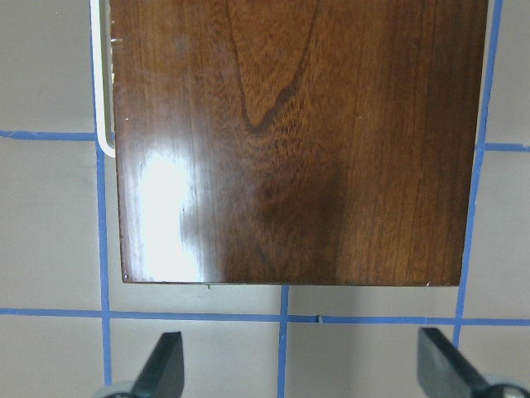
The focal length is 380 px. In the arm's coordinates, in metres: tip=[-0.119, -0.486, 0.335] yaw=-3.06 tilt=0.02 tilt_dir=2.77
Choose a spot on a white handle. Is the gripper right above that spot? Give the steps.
White handle: at (100, 68)
Where the gripper would land: (281, 255)
Gap right in the picture ~ -0.145 m
Gap up in the picture ~ 0.150 m
Picture right, in the arm's axes = (cos(yaw), sin(yaw)) = (cos(-3.06), sin(-3.06)) = (-0.997, -0.082)
Picture up, in the arm's axes = (-sin(yaw), cos(yaw)) = (0.082, -0.997)
Move = gap right * picture right + gap up * picture up = -0.145 * (-0.997, -0.082) + 0.150 * (0.082, -0.997) = (0.157, -0.138) m
New position = tip + move = (-0.119, -0.486) + (0.157, -0.138) = (0.038, -0.624) m
Length of the move = sqrt(0.157**2 + (-0.138)**2) = 0.209 m
Lined up (within 0.02 m)? 0.209 >= 0.02, so no
